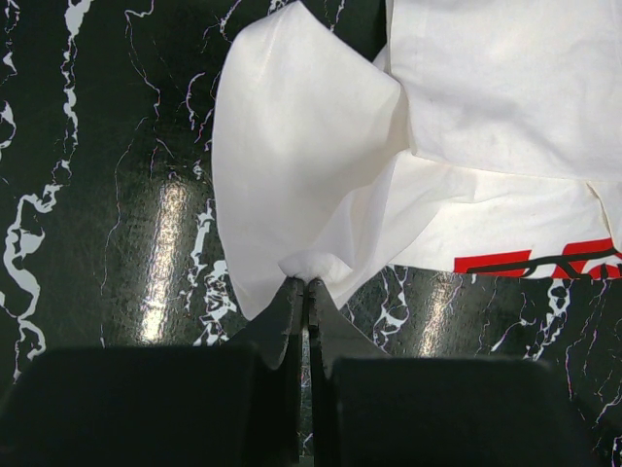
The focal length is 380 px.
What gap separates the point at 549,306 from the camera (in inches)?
13.44

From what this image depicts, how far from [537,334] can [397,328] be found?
138 millimetres

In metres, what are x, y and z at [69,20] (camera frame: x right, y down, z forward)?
(-0.160, -0.142, 0.246)

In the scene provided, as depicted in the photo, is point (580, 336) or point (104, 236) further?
point (580, 336)

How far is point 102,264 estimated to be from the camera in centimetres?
27.0

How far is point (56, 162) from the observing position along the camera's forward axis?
0.26 metres

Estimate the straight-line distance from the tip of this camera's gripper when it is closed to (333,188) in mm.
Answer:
129

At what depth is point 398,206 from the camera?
0.27 metres

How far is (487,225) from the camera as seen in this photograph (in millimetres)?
300

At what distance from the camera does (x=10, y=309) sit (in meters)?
0.26

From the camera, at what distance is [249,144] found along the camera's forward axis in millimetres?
258

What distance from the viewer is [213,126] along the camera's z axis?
0.27 m

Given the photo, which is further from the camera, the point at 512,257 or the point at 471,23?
the point at 512,257

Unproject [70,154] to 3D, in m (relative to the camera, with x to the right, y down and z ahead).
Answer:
(-0.166, -0.057, 0.257)

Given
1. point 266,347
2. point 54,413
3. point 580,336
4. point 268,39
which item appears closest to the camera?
point 54,413

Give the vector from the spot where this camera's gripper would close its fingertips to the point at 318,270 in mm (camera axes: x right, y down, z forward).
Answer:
(4, -6, 5)

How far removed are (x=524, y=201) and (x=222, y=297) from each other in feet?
0.81

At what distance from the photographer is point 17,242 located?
0.26m

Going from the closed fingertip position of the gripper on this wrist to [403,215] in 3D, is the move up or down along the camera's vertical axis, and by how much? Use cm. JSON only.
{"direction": "up", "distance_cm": 3.5}

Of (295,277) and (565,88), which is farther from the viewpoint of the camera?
(565,88)

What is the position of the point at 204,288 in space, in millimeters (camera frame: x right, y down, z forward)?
(-81, 39, 285)

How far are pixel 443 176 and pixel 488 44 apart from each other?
0.338ft

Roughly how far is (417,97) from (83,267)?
265mm

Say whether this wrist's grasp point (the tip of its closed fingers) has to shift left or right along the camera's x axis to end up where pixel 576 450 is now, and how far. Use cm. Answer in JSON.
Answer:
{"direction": "right", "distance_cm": 2.2}

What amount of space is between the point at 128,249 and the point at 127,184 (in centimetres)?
4.7

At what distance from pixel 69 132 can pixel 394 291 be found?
0.873ft

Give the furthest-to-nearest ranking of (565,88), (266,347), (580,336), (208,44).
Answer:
(580,336) → (565,88) → (208,44) → (266,347)
